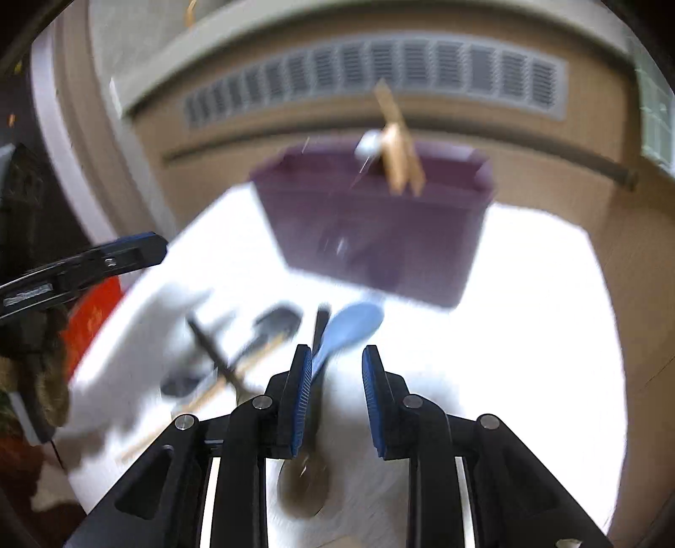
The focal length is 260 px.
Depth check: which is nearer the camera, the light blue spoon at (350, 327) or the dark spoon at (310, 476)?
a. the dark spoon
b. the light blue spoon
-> a. the dark spoon
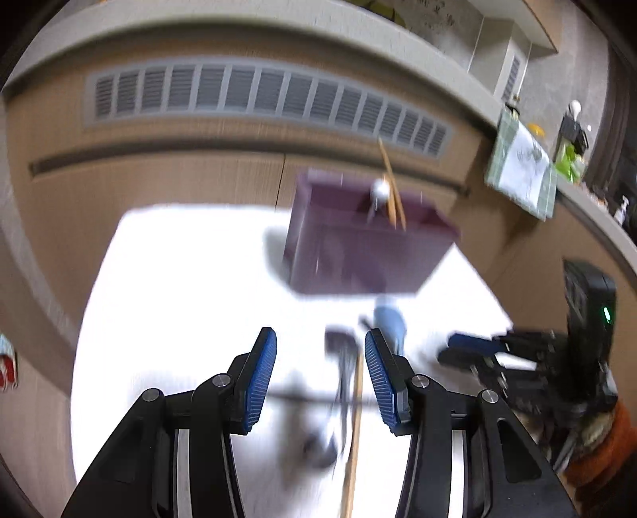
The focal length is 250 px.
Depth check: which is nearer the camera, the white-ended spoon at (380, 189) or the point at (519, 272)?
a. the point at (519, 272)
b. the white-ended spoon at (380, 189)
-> b. the white-ended spoon at (380, 189)
